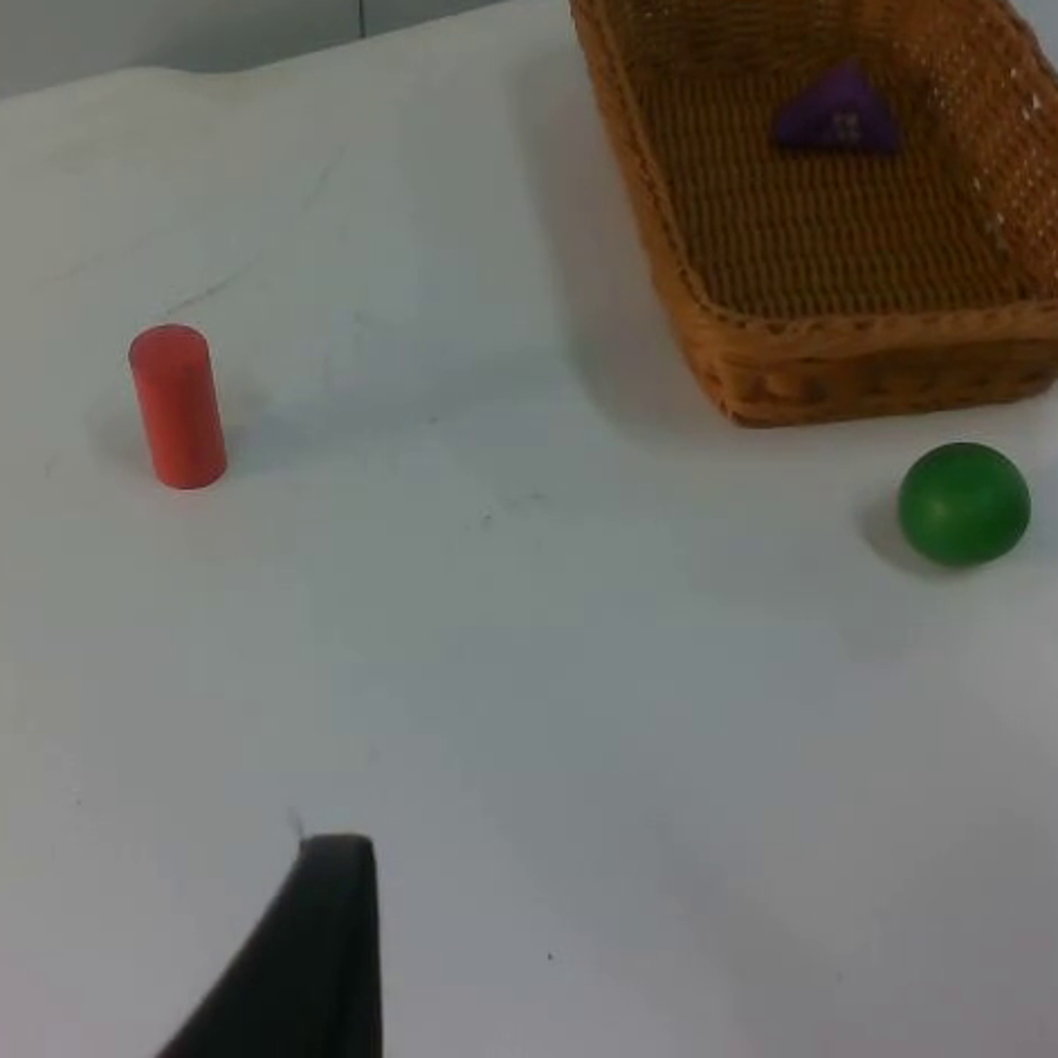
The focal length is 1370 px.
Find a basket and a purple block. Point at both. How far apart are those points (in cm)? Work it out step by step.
Basket: at (931, 277), depth ~ 60.8 cm
Purple block: at (841, 113), depth ~ 65.5 cm
Gap across the image ~ 9.0 cm
Depth gap = 65.5 - 60.8 = 4.7 cm
Straight-line distance = sqrt(gap across the image**2 + depth gap**2) = sqrt(9.0**2 + 4.7**2) = 10.2 cm
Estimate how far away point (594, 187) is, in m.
0.67
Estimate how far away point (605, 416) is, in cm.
56.4
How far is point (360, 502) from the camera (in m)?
0.54
